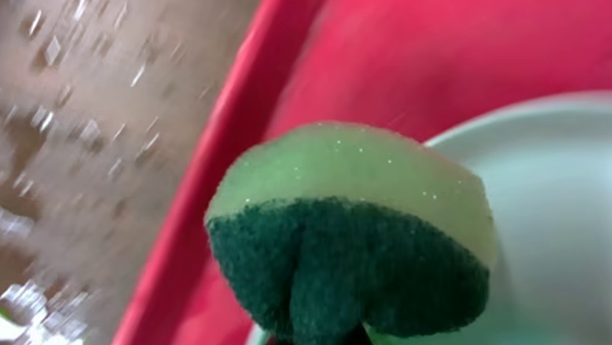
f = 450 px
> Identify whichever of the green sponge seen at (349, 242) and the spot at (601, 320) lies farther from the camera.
spot at (601, 320)
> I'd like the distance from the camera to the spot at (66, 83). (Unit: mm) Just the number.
133
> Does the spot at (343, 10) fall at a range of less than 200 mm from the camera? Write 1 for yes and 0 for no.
1
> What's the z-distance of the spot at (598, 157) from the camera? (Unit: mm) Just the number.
129
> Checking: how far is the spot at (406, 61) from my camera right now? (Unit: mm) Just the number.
131
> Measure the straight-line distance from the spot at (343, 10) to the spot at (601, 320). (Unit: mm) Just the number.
126
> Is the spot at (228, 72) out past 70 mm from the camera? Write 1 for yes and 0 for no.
1
